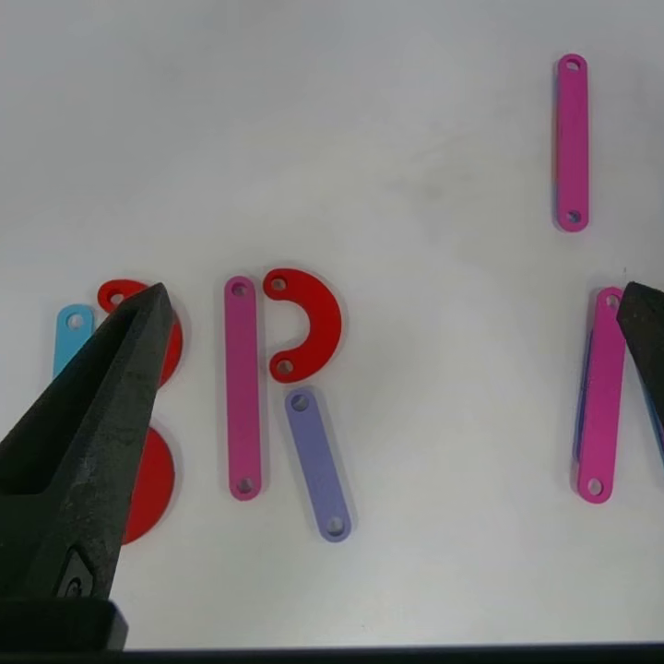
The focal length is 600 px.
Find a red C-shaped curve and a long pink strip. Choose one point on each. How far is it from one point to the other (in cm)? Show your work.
Red C-shaped curve: at (289, 284), depth ≈ 36.2 cm
Long pink strip: at (604, 365), depth ≈ 35.6 cm
Offset in the image plane ≈ 19.6 cm
Depth offset = 36.2 - 35.6 = 0.6 cm
Straight-line distance = sqrt(offset in the image plane^2 + depth offset^2) = sqrt(19.6^2 + 0.6^2) = 19.6 cm
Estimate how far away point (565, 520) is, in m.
0.341
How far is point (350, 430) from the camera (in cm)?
34.6
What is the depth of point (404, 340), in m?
0.361
